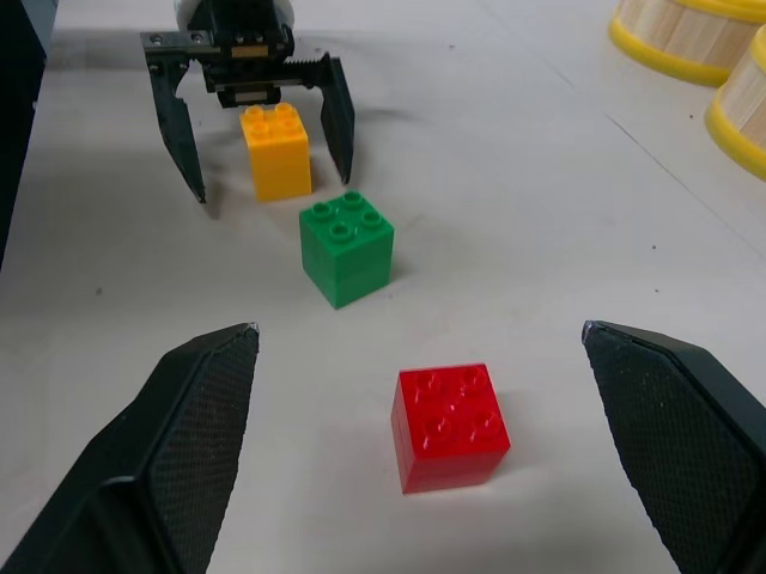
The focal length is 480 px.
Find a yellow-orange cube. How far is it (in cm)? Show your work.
Pixel: (275, 132)
Opposite edges: (270, 110), (287, 197)
Span in pixels = √((287 − 270)² + (197 − 110)²) = 89 px
Physical span ≈ 4.4 cm
Distance = focal length × physical span / span in pixels = 480 × 4.4 / 89 = 23.7 cm
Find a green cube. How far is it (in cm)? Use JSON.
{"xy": [347, 238], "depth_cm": 18.4}
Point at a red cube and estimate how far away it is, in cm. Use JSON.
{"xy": [450, 435], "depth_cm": 13.4}
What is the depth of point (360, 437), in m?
0.173
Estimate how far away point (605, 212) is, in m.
0.268
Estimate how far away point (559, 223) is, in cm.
25.7
